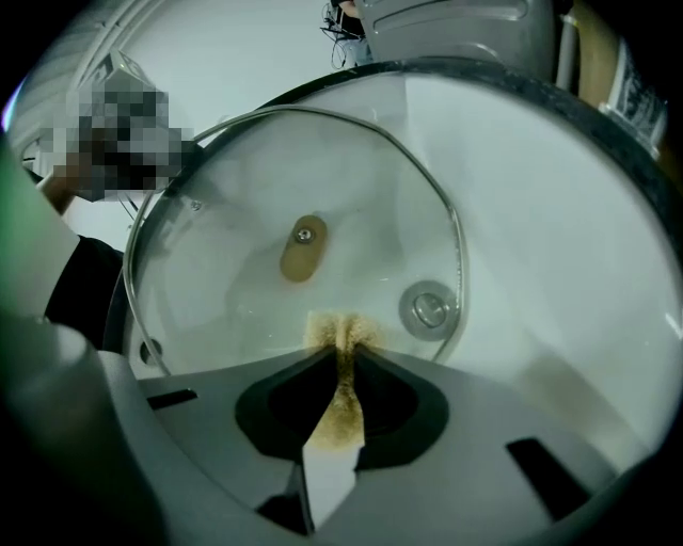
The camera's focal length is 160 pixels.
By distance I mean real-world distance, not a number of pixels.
The spot at pixel (228, 295) and the spot at pixel (464, 238) sit about 0.263 m from each other.
The estimated distance from the spot at pixel (414, 307) to the spot at pixel (406, 226) is 0.086 m.
distance from the spot at pixel (254, 252) to the spot at pixel (338, 159) is roughly 0.147 m
The z-distance from the camera to the spot at pixel (228, 295) is 0.157 m.
The depth gap between the spot at pixel (464, 238) and the farther spot at pixel (254, 252) is 0.024 m.
